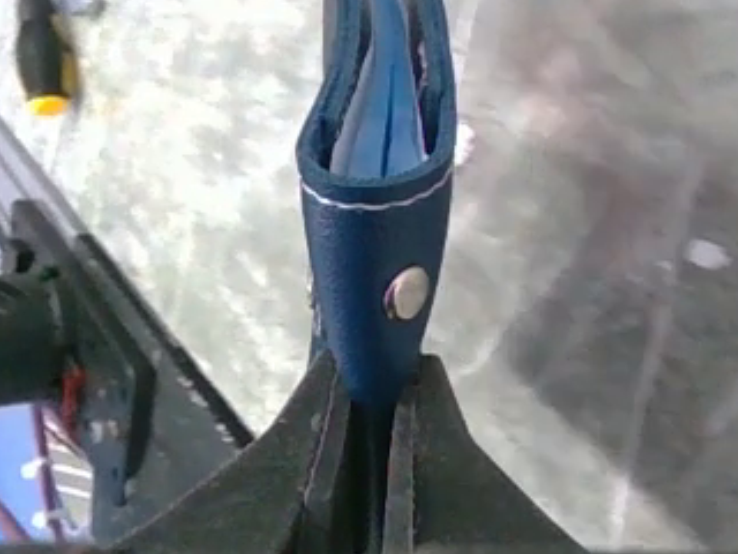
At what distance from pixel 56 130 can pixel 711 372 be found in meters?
0.417

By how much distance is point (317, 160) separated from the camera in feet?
0.360

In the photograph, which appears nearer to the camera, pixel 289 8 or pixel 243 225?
pixel 289 8

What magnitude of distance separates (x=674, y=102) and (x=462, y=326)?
0.269 ft

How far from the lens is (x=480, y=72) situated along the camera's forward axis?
232 mm

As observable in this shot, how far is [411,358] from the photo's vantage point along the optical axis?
12.0 cm

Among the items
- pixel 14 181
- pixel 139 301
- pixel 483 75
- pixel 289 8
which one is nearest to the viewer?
pixel 483 75

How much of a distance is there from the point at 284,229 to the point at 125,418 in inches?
5.83

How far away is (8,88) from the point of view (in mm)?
601

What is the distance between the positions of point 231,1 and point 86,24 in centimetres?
15.9

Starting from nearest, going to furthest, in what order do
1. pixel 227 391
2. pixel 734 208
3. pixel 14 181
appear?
pixel 734 208 → pixel 227 391 → pixel 14 181

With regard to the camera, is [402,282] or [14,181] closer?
[402,282]

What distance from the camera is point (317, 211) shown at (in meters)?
0.108

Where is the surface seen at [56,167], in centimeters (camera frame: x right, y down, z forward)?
(-16.1, -5.7, 52.5)

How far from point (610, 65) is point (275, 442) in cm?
12.4

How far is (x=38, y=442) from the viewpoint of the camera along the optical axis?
0.554 metres

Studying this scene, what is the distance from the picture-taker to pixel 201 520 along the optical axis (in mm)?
85

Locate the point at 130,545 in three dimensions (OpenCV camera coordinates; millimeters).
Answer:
(-18, 20, 78)

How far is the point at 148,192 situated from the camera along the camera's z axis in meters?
0.419

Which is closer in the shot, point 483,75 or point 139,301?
point 483,75

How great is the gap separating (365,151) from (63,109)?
41.4 centimetres

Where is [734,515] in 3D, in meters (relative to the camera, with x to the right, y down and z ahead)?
(0.066, 0.043, 0.180)

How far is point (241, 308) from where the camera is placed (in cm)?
35.0
